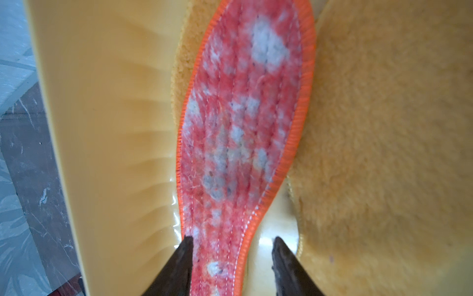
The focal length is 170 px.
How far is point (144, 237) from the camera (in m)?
0.14
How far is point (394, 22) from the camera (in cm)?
6.8
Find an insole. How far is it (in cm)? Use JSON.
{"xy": [247, 101], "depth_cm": 8.8}
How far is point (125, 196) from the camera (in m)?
0.12
